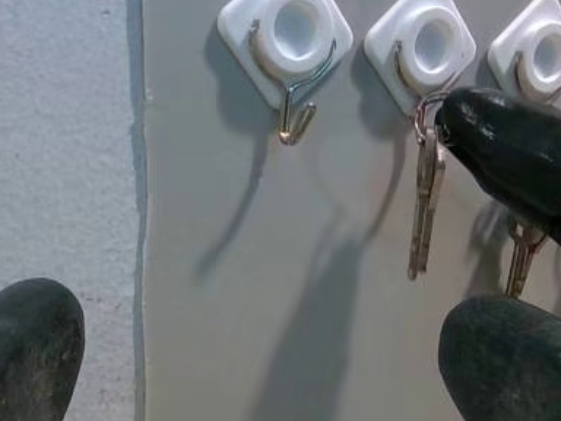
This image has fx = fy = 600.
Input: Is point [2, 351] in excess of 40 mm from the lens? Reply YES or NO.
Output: YES
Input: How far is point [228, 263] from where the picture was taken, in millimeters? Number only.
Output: 225
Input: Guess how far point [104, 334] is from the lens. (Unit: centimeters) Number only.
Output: 20.8
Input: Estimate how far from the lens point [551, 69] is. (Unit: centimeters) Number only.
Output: 27.0
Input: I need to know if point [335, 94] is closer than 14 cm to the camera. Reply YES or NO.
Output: NO
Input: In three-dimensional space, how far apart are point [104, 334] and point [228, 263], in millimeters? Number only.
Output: 53
